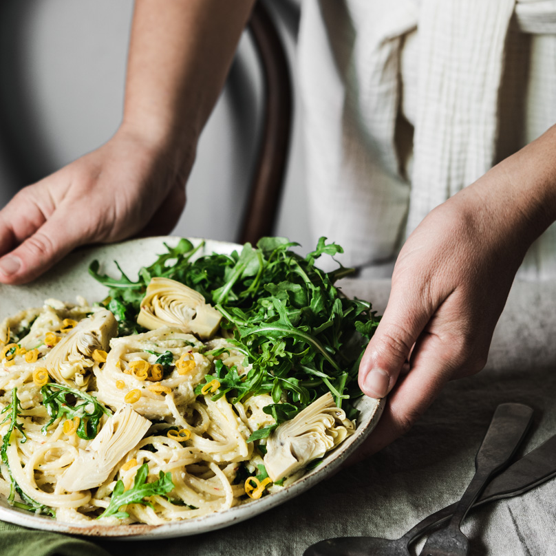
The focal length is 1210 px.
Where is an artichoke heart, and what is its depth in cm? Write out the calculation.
Location: (105, 451)
Endpoints: (67, 490), (140, 413)
Span in pixels = √((140 - 67)² + (490 - 413)²) = 106 px
Real span ≈ 5.9 cm
Distance = focal length · real span / span in pixels = 1210 · 5.9 / 106 = 67.3 cm
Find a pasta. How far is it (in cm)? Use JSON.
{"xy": [133, 410], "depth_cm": 69.6}
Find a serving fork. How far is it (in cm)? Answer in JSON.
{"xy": [451, 536], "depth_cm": 67.9}
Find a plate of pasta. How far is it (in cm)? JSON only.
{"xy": [145, 388], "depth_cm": 71.0}
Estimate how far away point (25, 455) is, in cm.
70.6
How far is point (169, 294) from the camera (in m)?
0.812
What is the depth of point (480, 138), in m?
0.987
